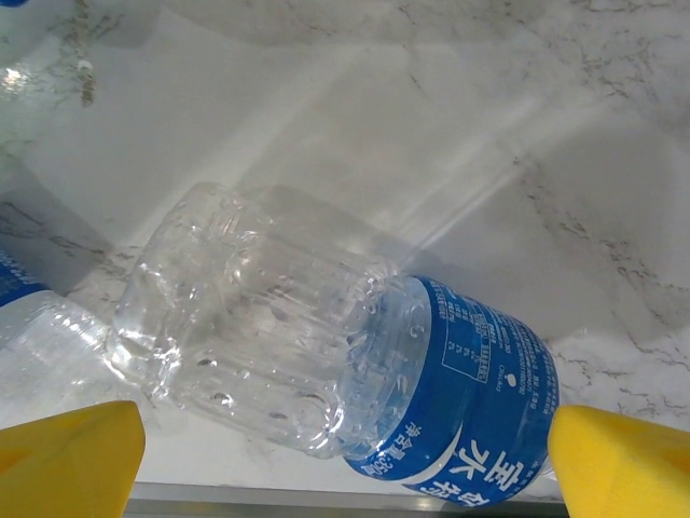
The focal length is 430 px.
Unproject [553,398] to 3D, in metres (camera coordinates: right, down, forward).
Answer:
(0.060, 0.039, 0.121)

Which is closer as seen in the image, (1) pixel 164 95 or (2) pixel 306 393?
(1) pixel 164 95

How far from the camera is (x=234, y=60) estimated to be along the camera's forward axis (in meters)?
0.14

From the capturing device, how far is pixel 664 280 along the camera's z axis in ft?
0.58

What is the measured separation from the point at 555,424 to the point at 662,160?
12.9 centimetres

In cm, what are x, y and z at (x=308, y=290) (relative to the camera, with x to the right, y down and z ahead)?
(-1.3, 1.1, 16.0)

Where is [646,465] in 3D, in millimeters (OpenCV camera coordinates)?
(47, 32, 66)

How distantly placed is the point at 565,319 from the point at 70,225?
7.60 inches

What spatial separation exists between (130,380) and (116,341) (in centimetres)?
1.7

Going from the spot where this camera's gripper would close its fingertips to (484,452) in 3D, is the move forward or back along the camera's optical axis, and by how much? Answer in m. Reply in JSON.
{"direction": "forward", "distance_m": 0.019}

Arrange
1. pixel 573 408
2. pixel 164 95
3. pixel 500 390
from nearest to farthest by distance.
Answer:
pixel 573 408
pixel 500 390
pixel 164 95

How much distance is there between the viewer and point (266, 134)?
14.3 cm

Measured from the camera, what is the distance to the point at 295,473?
0.18 m

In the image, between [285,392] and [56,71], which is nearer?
[56,71]

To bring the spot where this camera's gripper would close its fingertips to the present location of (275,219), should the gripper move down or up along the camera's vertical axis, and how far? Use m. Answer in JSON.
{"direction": "up", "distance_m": 0.051}

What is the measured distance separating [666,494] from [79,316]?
170 mm

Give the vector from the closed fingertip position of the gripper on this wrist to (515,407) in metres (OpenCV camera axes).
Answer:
(0.046, 0.003, 0.021)

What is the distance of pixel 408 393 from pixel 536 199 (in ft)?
0.31

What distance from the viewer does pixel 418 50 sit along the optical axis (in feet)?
0.46

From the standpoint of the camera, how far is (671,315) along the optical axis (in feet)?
0.60

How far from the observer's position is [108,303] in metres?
0.15

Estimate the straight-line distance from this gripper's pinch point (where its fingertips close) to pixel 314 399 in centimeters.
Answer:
8.3

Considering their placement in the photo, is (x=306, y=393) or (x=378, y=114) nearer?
(x=378, y=114)

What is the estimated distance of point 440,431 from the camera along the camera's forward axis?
0.359 feet

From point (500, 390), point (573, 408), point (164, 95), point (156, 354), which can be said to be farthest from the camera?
point (156, 354)

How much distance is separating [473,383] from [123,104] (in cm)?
13.6

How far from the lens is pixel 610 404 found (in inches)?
7.59
